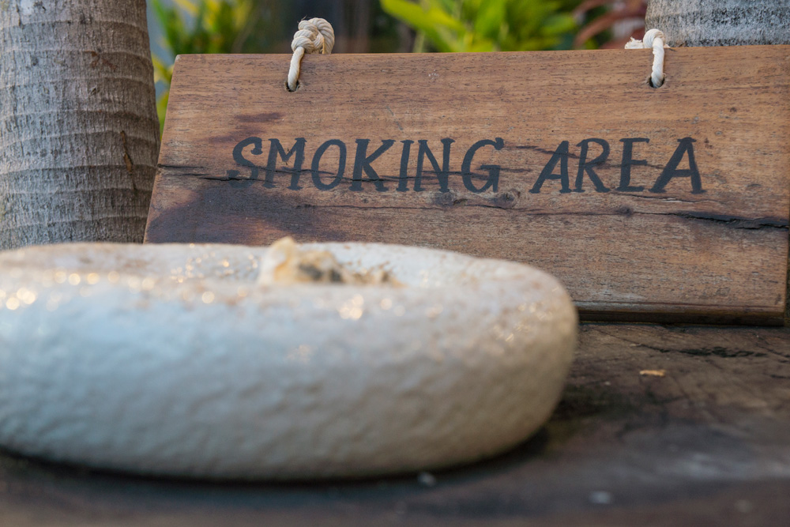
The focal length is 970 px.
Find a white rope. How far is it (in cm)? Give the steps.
Position in the image: (310, 44)
Edge pixels: (288, 88), (325, 20)
Span in pixels = sqrt((325 - 288)^2 + (88 - 20)^2) = 77 px
Physical span: about 3.9 cm
Distance = focal length * physical span / span in pixels = 970 * 3.9 / 77 = 49.1 cm
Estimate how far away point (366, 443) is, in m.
0.271
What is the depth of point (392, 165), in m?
0.456
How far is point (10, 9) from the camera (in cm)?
47.0
